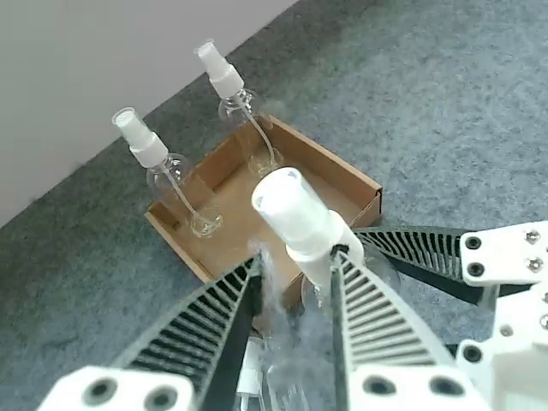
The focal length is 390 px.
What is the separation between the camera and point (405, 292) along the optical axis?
1.000ft

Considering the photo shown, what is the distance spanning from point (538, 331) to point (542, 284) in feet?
0.052

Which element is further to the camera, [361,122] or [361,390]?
[361,122]

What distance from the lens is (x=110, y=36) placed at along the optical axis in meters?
0.413

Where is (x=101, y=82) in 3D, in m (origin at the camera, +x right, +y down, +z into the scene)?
(-0.193, -0.138, 0.435)

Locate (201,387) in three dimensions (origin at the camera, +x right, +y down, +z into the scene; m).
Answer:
(-0.015, 0.038, 0.081)

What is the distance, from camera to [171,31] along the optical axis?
0.452 metres

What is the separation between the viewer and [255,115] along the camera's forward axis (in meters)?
0.337

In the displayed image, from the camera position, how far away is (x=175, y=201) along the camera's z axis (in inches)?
12.83

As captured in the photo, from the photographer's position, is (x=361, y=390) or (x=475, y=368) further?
(x=475, y=368)

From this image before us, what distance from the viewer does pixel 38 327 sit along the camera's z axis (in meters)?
0.373

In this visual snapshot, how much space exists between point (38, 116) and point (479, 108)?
0.452 m

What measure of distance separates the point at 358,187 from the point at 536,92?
20.4 centimetres

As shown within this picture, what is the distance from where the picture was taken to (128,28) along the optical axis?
0.419 m

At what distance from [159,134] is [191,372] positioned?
0.418 metres

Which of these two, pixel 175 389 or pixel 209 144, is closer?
pixel 175 389

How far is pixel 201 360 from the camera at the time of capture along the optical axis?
89 millimetres

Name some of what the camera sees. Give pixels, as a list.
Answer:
- box floor [248, 209]
